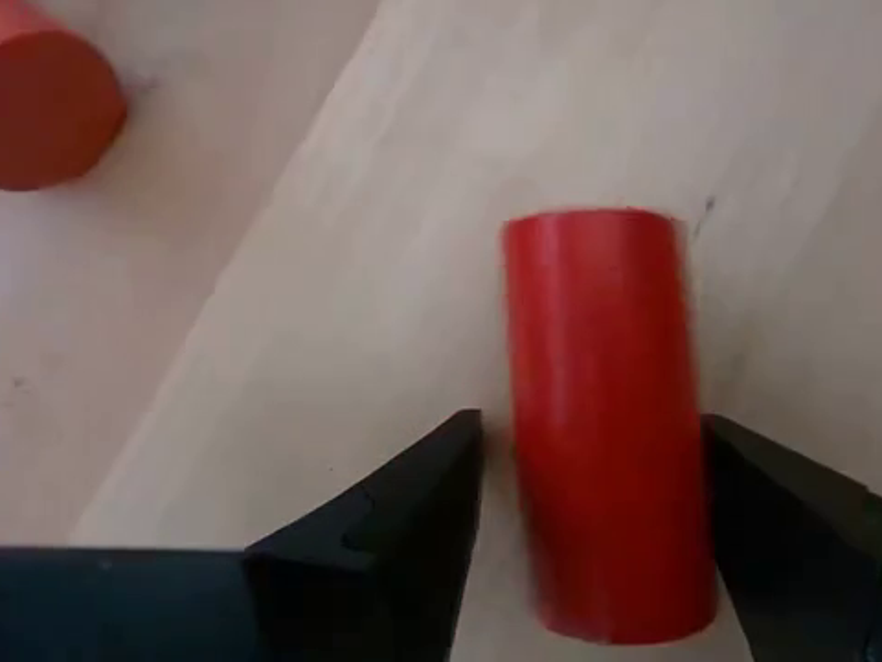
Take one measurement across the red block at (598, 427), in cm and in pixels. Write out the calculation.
Real span ≈ 2.7 cm
Opposite edges: (518, 436), (697, 418)
Span in pixels = √((697 - 518)² + (436 - 418)²) = 180 px
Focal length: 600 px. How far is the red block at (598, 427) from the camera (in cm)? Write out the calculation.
Distance = focal length × real span / span in pixels = 600 × 2.7 / 180 = 9.0 cm
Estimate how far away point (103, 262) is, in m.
0.11
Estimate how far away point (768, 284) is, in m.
0.11
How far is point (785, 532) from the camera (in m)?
0.07
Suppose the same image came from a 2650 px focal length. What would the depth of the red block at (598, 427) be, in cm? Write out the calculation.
Distance = focal length × real span / span in pixels = 2650 × 2.7 / 180 = 39.8 cm
